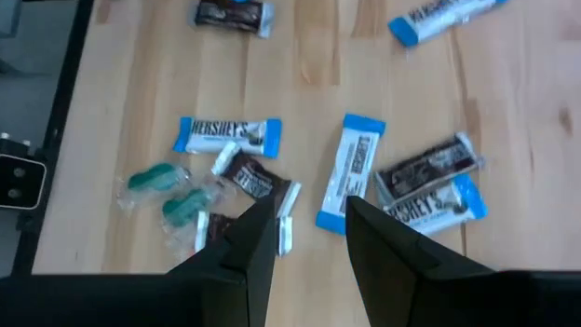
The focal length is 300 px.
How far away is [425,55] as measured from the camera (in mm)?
261

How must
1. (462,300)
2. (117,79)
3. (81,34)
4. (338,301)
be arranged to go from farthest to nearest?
(81,34), (117,79), (338,301), (462,300)

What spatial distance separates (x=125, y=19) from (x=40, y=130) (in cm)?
14.5

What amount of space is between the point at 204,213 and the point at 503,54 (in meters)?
0.280

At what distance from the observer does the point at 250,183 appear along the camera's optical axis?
9.72 inches

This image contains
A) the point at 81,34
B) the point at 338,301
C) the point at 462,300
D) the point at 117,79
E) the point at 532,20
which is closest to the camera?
the point at 462,300

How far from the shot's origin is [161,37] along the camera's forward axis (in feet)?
1.018

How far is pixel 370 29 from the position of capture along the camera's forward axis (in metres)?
0.276

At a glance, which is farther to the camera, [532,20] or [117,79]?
[117,79]

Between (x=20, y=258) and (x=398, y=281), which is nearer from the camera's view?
(x=398, y=281)

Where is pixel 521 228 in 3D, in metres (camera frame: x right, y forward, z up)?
(0.167, 0.217, -0.047)

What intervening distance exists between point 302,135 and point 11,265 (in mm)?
285

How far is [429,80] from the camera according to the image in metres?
0.255

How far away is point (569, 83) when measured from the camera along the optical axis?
23.7 centimetres

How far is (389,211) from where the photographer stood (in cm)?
22.5

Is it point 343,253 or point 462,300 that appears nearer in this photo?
point 462,300

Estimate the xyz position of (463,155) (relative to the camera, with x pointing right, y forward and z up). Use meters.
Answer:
(0.131, 0.228, 0.006)

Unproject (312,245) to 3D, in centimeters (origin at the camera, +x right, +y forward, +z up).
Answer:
(1.7, 23.7, -6.4)

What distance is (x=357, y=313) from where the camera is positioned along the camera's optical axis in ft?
0.724

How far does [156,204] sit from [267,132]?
0.115 metres

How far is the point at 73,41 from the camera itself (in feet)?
1.070

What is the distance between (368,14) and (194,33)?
0.565 feet

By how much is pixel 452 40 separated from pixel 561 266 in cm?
19.1
